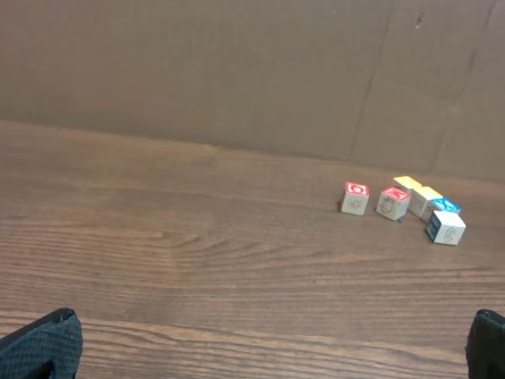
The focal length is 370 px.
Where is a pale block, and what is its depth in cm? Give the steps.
Pixel: (354, 203)
Endpoints: (353, 214), (358, 184)
Apparent span = √((358 - 353)² + (214 - 184)²) = 30 px
Actual span ≈ 4.0 cm
Distance = focal length · actual span / apparent span = 370 · 4.0 / 30 = 49.3 cm
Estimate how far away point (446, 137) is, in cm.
61.0
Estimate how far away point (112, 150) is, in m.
0.547
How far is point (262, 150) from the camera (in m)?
0.626
